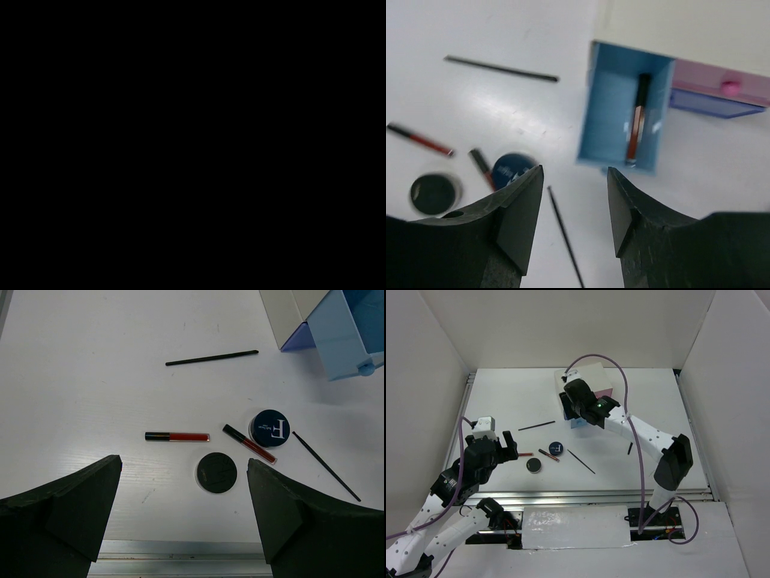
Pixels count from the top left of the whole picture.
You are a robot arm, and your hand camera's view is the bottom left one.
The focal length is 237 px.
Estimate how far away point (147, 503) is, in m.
0.36
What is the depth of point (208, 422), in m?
0.40
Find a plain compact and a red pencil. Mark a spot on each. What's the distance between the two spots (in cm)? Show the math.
Plain compact: at (217, 471), depth ≈ 35.6 cm
Red pencil: at (177, 436), depth ≈ 38.1 cm
Offset across the image ≈ 8.2 cm
Depth offset = 38.1 - 35.6 = 2.5 cm
Straight-line distance = √(offset across the image² + depth offset²) = √(8.2² + 2.5²) = 8.6 cm
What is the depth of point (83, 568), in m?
0.10
